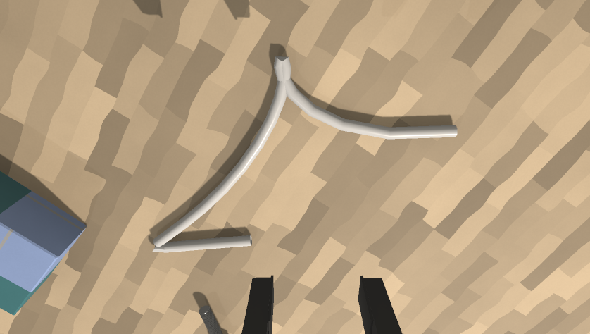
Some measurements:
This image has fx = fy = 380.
What distance is the spot at (406, 132) from the camera at?
A) 1.5 inches
B) 8.2 inches
C) 2.6 inches
D) 4.7 inches
B)
What distance is the box at (28, 242) from the camera at?
A) 4.9 inches
B) 8.2 inches
B)
What distance is the bolt at (210, 321) from the camera at?
A) 17.6 inches
B) 10.3 inches
B)
What distance is the spot at (189, 5) from the camera at?
A) 15.8 inches
B) 3.6 inches
C) 1.7 inches
D) 7.5 inches
D)
What distance is the spot at (103, 45) from the camera at?
A) 3.9 inches
B) 7.8 inches
B)
